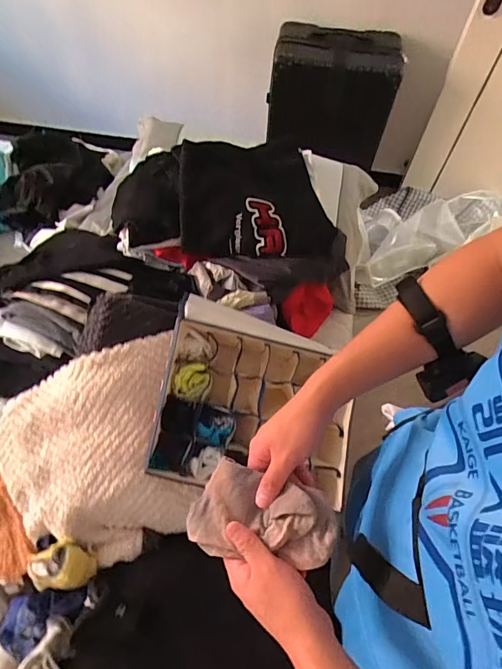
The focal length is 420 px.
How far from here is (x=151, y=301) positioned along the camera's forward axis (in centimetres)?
87.5

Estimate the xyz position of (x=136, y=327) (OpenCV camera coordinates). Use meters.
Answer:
(-0.207, -0.012, 0.761)

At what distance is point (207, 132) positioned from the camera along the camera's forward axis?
218.8 centimetres

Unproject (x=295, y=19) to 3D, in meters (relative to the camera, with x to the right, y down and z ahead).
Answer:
(0.171, -1.210, 1.610)

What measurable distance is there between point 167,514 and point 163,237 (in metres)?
0.57

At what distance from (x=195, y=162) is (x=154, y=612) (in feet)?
2.79

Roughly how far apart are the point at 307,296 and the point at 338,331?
12.2cm

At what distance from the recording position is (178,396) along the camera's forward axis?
678mm

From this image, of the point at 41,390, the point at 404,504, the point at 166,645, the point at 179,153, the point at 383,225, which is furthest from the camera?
the point at 383,225

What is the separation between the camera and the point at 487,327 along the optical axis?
0.42 m

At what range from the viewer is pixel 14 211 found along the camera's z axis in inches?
45.20

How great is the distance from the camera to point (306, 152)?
3.423 feet

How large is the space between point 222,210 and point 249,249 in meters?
0.10

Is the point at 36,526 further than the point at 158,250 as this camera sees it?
No

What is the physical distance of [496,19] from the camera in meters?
1.30

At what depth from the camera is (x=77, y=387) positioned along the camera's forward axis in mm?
725

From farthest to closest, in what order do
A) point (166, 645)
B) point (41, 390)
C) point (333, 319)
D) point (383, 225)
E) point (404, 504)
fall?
point (383, 225), point (333, 319), point (41, 390), point (166, 645), point (404, 504)

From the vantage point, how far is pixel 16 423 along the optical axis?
743 mm

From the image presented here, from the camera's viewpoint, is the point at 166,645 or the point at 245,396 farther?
the point at 245,396

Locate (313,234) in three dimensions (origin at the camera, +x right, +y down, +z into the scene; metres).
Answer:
(0.145, -0.232, 0.971)

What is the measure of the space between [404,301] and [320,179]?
0.75 m

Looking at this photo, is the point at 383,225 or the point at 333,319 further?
the point at 383,225

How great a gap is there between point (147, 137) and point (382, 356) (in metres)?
0.99
